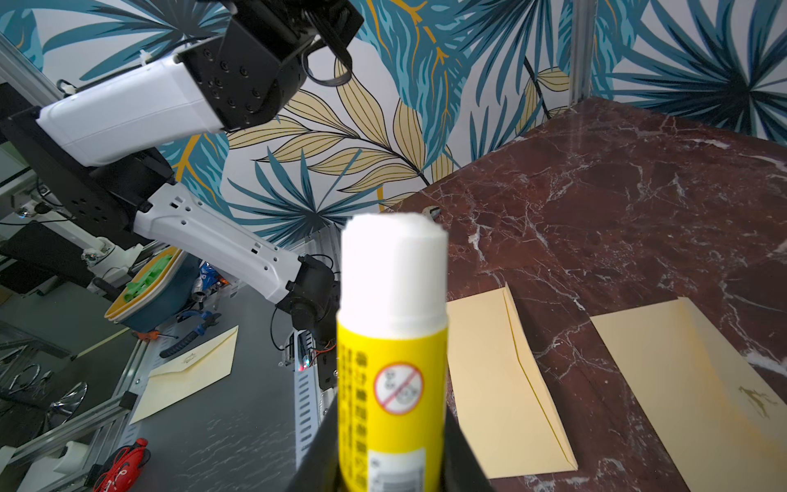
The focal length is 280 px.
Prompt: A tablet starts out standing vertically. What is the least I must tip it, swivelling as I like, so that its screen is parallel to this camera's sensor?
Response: 41°

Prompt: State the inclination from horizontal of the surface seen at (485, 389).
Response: 2°

